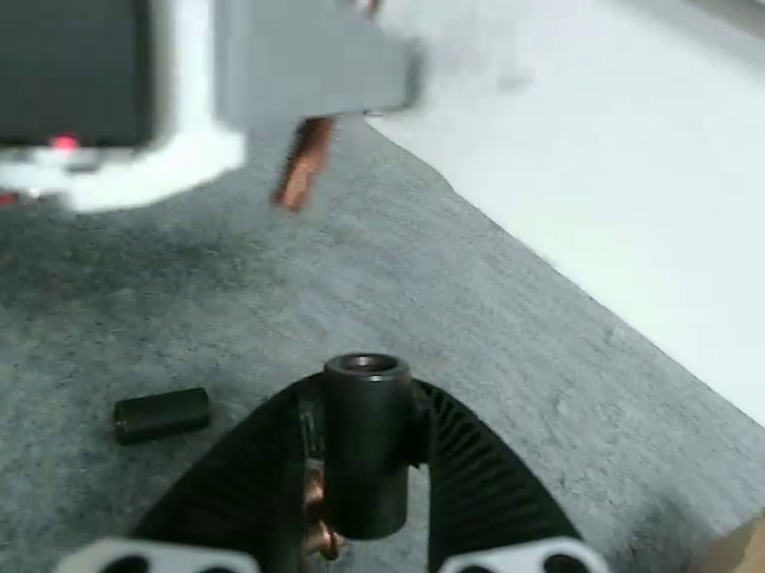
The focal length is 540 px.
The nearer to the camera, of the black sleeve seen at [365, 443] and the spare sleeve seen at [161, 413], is the black sleeve.
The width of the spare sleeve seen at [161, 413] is 1.6 cm.
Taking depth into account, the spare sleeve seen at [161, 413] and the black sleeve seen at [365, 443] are 13.4 cm apart.
